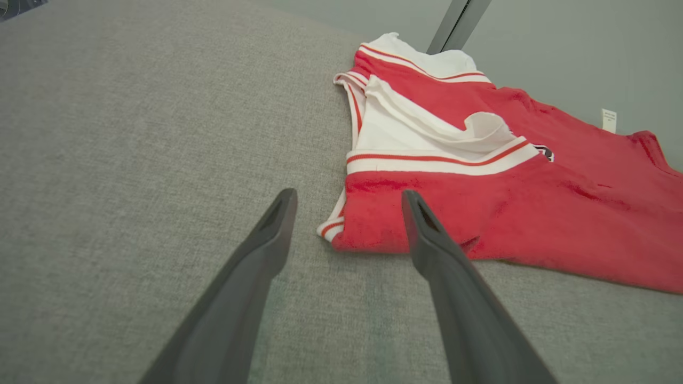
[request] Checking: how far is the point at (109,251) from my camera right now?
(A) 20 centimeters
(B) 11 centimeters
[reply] B
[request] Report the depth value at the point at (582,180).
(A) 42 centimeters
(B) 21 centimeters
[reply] B
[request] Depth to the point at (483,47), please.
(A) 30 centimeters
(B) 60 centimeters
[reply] B
